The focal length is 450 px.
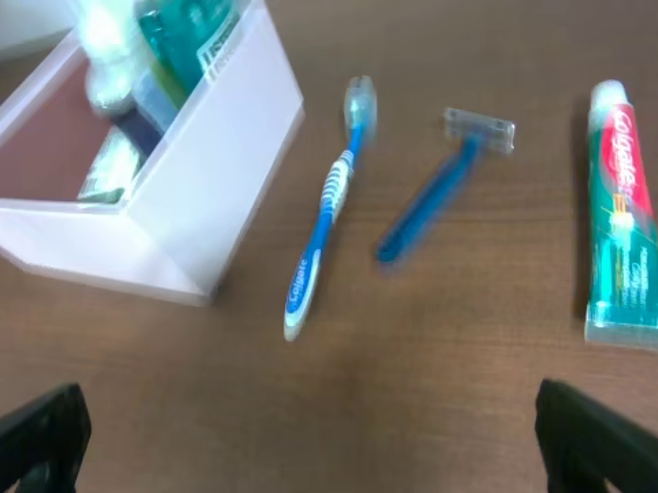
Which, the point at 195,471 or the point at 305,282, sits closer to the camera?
the point at 195,471

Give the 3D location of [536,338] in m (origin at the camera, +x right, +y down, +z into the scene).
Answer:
(0.098, 0.044, 0.217)

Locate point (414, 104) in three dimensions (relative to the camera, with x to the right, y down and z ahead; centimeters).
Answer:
(6.5, -10.9, 34.5)

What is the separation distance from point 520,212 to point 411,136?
3.97 inches

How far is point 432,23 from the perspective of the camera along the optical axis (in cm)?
40.6

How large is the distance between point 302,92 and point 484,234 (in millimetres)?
223

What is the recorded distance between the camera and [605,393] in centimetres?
19.6

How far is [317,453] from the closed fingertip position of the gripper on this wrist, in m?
0.134

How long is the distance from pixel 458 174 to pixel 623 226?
9.5cm

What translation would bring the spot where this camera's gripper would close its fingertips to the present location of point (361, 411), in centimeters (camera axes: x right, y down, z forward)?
(2.2, 4.6, 12.3)

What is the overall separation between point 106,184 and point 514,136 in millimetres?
307

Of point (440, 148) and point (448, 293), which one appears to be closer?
point (448, 293)

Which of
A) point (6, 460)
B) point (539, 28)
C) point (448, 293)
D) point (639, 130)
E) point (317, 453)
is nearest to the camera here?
point (6, 460)

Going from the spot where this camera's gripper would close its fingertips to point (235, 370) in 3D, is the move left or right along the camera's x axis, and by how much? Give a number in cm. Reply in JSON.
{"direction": "left", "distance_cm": 4.7}

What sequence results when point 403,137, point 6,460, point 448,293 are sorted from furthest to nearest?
point 403,137, point 448,293, point 6,460

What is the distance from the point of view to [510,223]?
25.9cm

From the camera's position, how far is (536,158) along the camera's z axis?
0.924 ft

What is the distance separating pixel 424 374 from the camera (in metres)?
0.221

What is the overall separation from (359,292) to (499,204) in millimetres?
98

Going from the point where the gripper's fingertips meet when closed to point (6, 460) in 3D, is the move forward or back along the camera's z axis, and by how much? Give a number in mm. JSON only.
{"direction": "back", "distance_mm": 28}

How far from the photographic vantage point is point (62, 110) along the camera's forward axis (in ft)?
1.205

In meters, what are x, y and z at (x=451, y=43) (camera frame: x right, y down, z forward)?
(0.103, -0.172, 0.380)

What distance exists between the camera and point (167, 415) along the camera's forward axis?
0.245m

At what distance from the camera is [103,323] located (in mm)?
299

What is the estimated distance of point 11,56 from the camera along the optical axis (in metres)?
0.729

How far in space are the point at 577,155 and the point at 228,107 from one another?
0.708ft

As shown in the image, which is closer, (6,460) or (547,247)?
(6,460)
